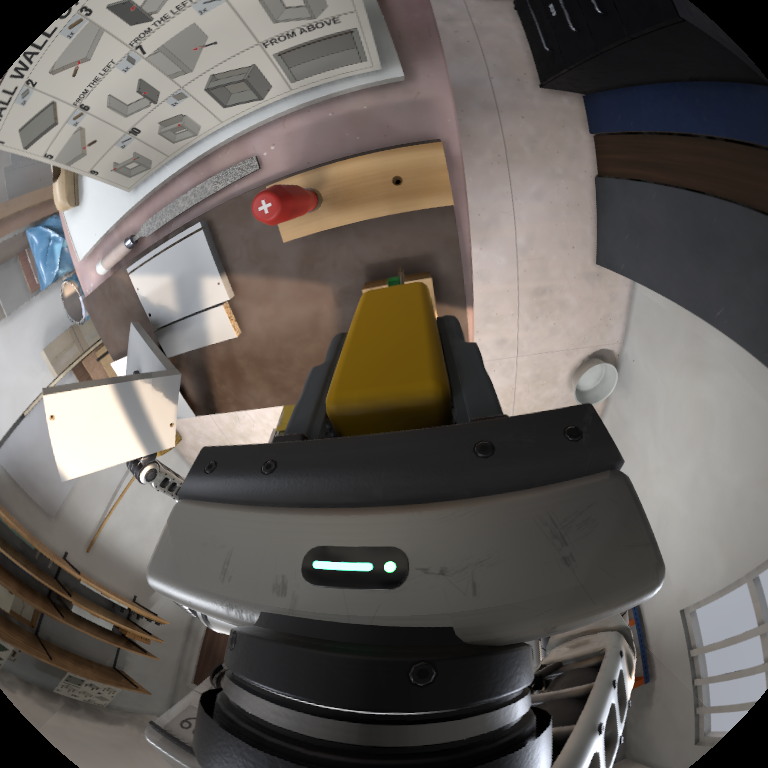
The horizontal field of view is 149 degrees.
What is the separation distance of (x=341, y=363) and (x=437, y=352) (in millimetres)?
36

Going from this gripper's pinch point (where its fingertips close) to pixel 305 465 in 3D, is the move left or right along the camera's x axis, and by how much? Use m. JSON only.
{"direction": "left", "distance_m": 0.025}

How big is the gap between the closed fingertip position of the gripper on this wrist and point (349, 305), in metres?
0.282

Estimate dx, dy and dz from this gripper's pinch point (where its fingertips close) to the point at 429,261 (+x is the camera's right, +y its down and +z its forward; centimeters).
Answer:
(5.4, -14.0, 21.5)

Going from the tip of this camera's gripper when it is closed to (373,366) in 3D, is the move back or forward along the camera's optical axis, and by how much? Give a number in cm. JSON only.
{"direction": "back", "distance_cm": 4.8}

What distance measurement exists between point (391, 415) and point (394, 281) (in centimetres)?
11.3

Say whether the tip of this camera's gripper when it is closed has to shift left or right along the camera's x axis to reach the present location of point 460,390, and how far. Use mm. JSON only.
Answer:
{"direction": "right", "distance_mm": 18}

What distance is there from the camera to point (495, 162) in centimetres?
90.1

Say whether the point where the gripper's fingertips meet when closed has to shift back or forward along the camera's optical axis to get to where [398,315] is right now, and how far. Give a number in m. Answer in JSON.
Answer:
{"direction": "back", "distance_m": 0.018}

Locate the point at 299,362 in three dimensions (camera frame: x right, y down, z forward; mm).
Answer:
(-141, -36, 478)

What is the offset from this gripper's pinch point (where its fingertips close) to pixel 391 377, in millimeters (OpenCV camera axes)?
(-4, 20, -56)

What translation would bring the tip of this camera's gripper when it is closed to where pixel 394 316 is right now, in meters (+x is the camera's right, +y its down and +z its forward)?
(-0.002, -0.008, -0.018)

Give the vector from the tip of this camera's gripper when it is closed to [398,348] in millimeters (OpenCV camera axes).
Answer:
(-1, 9, -42)

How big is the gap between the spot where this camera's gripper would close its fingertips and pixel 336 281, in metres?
0.278

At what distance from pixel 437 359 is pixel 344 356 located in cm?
3.6

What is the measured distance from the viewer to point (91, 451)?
0.237m

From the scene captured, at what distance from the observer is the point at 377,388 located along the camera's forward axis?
3.64 inches

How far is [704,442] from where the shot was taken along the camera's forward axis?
2.280ft

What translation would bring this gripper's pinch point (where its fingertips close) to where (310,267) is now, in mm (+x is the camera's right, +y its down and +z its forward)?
(-108, -139, 228)

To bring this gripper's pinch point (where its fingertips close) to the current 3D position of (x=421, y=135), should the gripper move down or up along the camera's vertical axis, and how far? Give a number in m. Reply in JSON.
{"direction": "up", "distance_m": 0.284}
